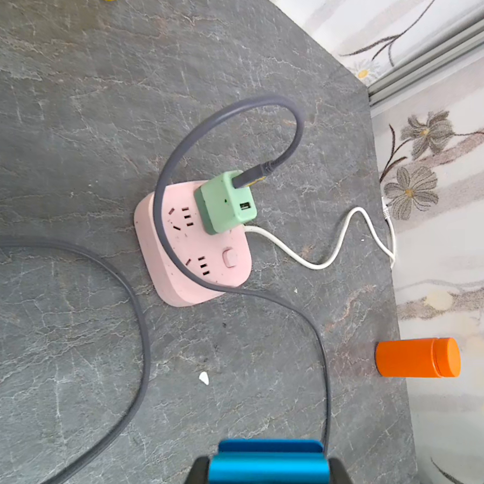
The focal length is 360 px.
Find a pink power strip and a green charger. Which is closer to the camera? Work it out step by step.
Pink power strip: at (216, 257), depth ≈ 32.7 cm
Green charger: at (227, 207), depth ≈ 29.6 cm
Comparison: 29.6 < 32.7
Answer: green charger
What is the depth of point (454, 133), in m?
0.68
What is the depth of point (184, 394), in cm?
31.5
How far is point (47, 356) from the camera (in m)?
0.24
